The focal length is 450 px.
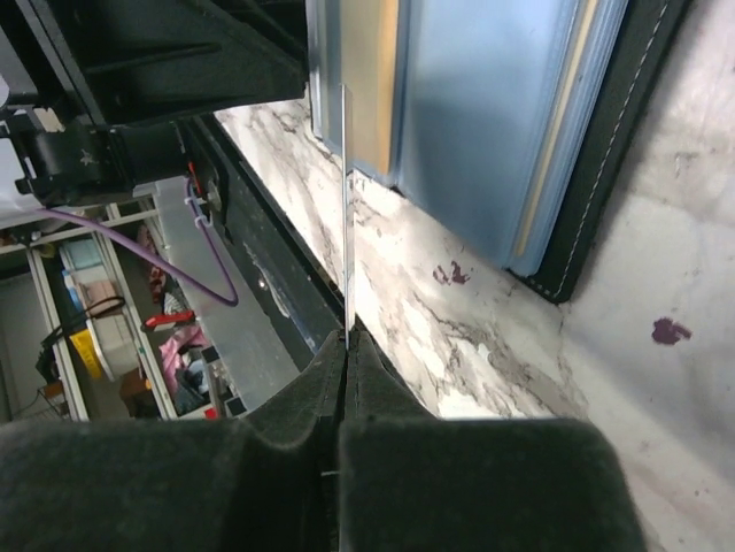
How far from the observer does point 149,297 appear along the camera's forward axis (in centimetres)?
264.8

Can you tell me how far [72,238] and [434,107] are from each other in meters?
2.883

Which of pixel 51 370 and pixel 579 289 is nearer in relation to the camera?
pixel 579 289

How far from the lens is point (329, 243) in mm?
274

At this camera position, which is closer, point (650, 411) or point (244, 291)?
point (650, 411)

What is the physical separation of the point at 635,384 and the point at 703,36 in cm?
9.0

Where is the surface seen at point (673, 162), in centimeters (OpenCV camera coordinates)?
(6.9, -2.7, 10.2)

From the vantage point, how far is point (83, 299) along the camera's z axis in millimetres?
2200

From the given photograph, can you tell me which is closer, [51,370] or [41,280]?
[51,370]

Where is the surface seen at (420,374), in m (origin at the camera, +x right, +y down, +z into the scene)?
(0.026, 0.049, 0.234)

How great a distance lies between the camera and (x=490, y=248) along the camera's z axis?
144mm

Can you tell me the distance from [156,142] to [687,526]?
475 millimetres

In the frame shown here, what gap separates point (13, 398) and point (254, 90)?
2.507 m

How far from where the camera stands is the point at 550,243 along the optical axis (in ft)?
0.426

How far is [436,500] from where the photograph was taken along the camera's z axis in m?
0.030

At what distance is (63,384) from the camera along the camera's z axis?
79.23 inches

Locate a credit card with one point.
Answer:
[346,207]

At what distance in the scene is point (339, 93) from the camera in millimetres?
189
